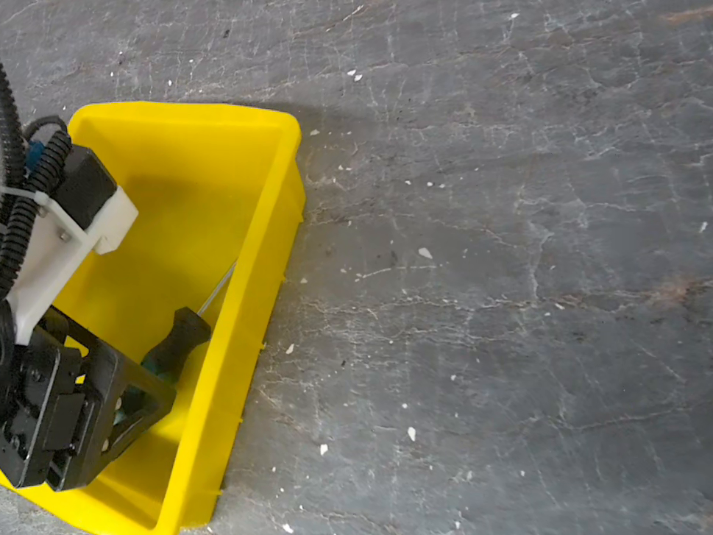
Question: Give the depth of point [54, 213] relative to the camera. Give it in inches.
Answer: 7.6

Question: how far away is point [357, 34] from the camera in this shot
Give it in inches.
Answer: 16.4

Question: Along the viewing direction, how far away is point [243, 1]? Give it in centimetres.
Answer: 44.9

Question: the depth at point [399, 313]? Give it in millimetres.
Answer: 327

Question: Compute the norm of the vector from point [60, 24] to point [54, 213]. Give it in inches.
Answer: 16.4

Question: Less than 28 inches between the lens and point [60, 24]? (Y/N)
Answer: Y.

